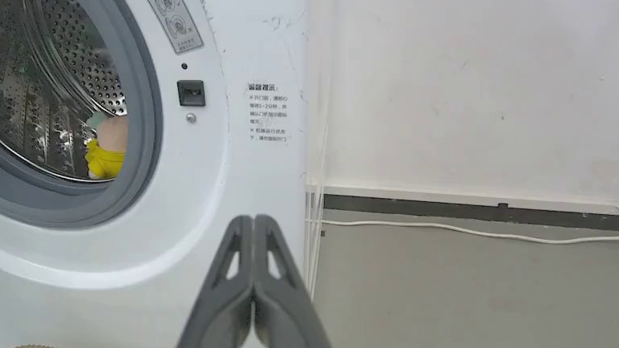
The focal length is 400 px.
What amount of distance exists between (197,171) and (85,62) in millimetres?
347

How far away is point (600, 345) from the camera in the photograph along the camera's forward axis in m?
0.691

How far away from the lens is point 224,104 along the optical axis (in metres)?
0.324

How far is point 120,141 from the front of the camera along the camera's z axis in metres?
0.528

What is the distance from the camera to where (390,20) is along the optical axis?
2.542 ft

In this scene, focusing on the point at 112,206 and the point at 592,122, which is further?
the point at 592,122

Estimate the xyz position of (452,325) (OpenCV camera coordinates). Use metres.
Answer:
(0.249, 0.266, 0.716)

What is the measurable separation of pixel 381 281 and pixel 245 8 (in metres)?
0.643

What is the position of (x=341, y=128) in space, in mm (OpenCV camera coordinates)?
(65, -99, 888)

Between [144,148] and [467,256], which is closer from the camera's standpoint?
[144,148]

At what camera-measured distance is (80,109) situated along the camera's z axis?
1.836 ft

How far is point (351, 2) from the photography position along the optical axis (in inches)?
30.12

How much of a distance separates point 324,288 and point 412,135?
1.225 ft

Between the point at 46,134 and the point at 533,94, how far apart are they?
862 mm

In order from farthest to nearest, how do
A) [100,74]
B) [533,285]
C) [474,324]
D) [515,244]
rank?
1. [515,244]
2. [533,285]
3. [474,324]
4. [100,74]

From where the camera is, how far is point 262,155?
325mm

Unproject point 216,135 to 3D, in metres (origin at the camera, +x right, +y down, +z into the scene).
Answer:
(-0.083, -0.034, 0.340)

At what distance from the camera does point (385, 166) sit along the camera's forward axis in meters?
0.923

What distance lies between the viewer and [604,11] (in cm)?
75.0

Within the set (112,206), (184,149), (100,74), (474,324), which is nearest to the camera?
(184,149)

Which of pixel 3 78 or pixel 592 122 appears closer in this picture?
pixel 3 78

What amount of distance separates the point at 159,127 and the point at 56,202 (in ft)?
0.670

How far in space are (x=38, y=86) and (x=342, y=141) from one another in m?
0.602
